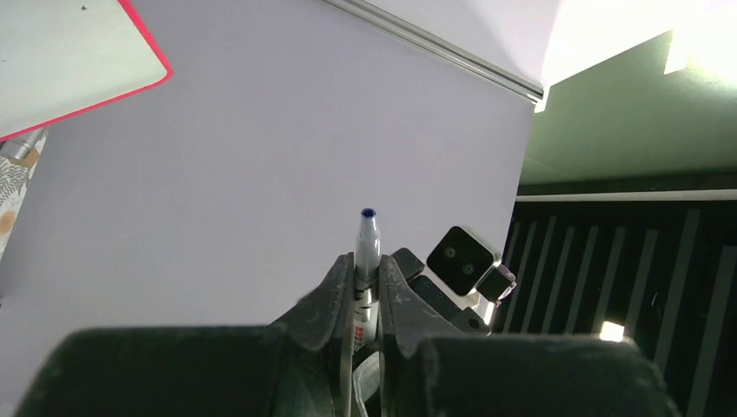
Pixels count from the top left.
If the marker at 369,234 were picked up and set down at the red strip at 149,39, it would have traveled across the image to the left.
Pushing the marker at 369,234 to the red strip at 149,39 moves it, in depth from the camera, farther
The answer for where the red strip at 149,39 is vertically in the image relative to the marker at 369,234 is up.
